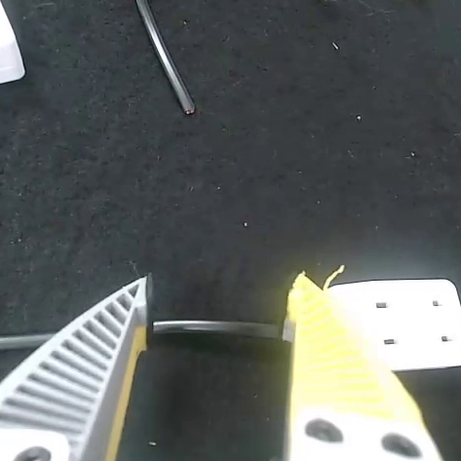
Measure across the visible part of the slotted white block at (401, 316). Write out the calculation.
Actual span ~ 3.0 cm
Edge pixels: (399, 280), (405, 370)
Apparent span = sqrt((405 - 399)**2 + (370 - 280)**2) = 90 px
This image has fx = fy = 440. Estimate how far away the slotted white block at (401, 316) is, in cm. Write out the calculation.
Depth = focal length * actual span / apparent span = 440 * 3.0 / 90 = 14.7 cm
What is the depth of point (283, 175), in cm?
18.5
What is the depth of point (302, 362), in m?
0.102
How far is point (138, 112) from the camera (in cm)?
18.4
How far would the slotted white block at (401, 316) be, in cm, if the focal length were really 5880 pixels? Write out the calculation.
Depth = focal length * actual span / apparent span = 5880 * 3.0 / 90 = 196.0 cm
